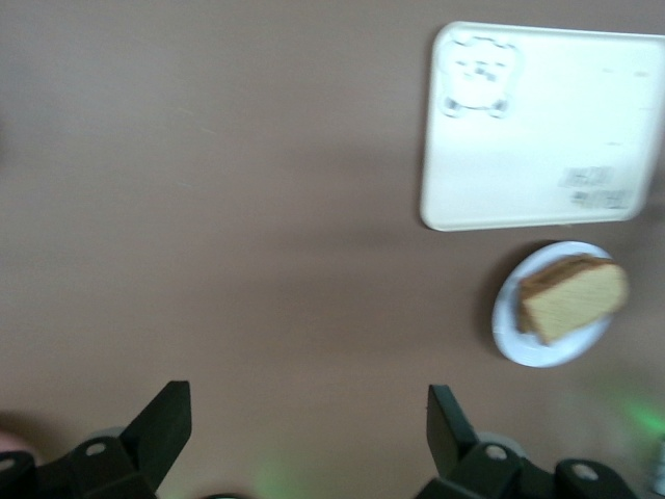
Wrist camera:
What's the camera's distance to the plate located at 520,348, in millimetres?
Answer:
664 millimetres
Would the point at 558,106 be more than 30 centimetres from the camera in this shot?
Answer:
yes
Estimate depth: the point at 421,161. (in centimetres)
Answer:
55.1 centimetres
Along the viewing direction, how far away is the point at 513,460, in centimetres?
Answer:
10.3 centimetres
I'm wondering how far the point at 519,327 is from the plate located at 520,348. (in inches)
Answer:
1.6 inches
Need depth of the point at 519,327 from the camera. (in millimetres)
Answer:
650 millimetres
